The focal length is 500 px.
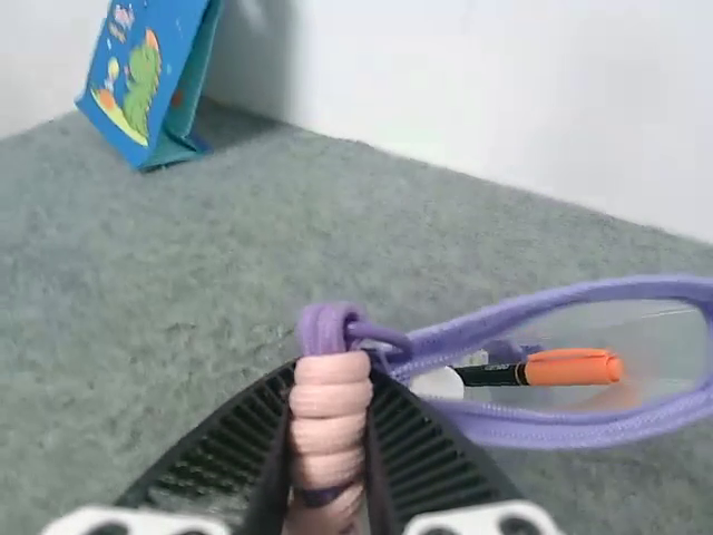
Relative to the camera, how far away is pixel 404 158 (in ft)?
1.869

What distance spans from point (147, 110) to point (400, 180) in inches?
11.08

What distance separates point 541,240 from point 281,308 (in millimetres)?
242

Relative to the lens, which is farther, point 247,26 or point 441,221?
point 247,26

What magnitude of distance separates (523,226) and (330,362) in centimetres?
39.9

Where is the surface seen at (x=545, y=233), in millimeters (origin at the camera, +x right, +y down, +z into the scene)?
(164, -32, 464)

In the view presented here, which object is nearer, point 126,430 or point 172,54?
point 126,430

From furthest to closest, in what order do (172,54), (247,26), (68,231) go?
(247,26) → (172,54) → (68,231)

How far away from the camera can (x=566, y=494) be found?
0.278 metres

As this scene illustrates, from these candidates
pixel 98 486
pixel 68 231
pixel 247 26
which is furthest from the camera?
pixel 247 26

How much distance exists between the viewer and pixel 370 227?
467 mm

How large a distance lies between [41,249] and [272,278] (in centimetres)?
20.9

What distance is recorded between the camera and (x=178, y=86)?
1.725ft

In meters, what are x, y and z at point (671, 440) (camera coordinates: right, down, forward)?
(0.183, 0.104, 0.304)

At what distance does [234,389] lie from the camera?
1.078 ft

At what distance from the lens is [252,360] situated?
34.7 centimetres

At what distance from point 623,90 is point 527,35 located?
0.312 feet

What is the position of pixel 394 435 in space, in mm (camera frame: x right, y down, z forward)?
(5, 33, 99)

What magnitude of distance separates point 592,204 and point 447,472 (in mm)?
468

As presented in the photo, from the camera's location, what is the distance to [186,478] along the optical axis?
81mm

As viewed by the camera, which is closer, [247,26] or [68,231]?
[68,231]

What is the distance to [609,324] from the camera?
376 mm

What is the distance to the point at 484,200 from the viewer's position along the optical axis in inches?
19.88
